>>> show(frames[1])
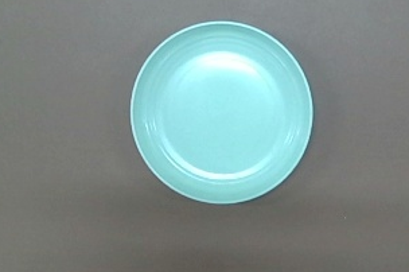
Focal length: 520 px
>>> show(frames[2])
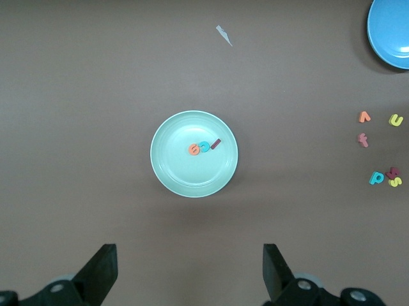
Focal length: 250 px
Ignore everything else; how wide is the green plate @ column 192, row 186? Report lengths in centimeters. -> 19.8
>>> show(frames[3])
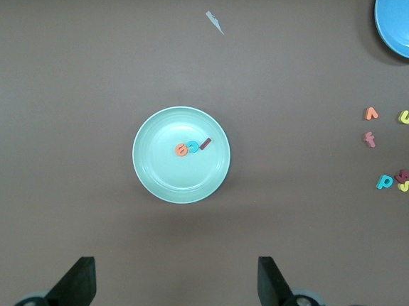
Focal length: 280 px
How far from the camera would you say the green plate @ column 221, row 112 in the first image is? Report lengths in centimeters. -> 58.1
